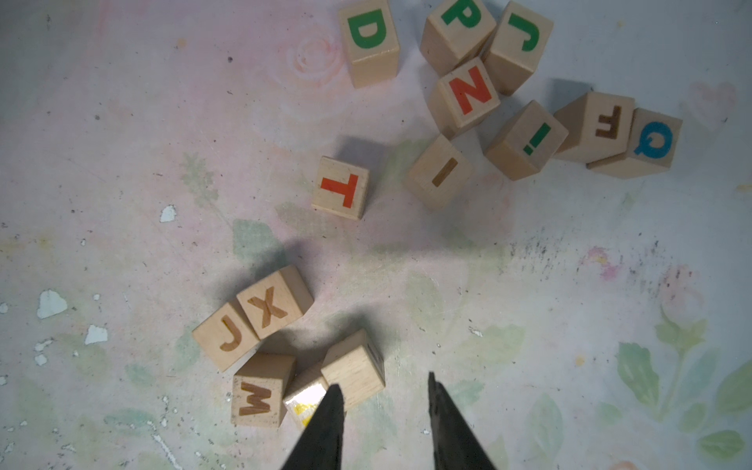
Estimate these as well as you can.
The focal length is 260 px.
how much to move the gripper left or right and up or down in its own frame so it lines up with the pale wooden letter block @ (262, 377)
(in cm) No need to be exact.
Left by 8 centimeters, then down by 5 centimeters.

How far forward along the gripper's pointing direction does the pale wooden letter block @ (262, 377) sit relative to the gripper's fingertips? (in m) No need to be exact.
0.05 meters.

